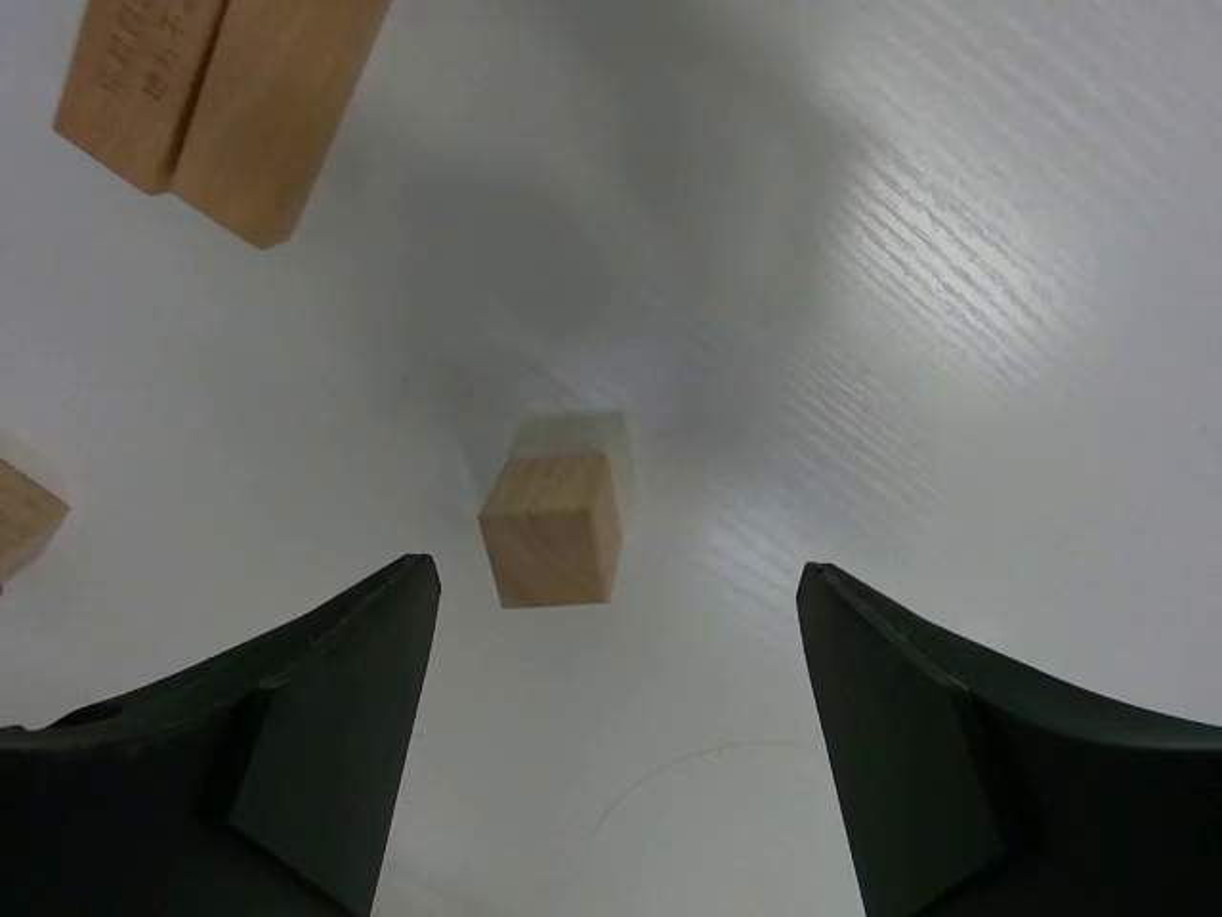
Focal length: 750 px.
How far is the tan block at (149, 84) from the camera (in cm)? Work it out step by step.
Actual size ≈ 2.7 cm
Opposite edges: (71, 61), (196, 99)
Size in the image = √((196 − 71)² + (99 − 61)²) = 131 px
Depth = focal length × actual size ÷ size in the image = 750 × 2.7 ÷ 131 = 15.5 cm
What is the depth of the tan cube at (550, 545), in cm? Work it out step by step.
Actual size ≈ 3.9 cm
Opposite edges: (546, 459), (554, 604)
Size in the image = √((554 − 546)² + (604 − 459)²) = 145 px
Depth = focal length × actual size ÷ size in the image = 750 × 3.9 ÷ 145 = 20.2 cm
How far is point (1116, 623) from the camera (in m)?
0.21
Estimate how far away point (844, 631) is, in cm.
11.7
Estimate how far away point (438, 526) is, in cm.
22.6
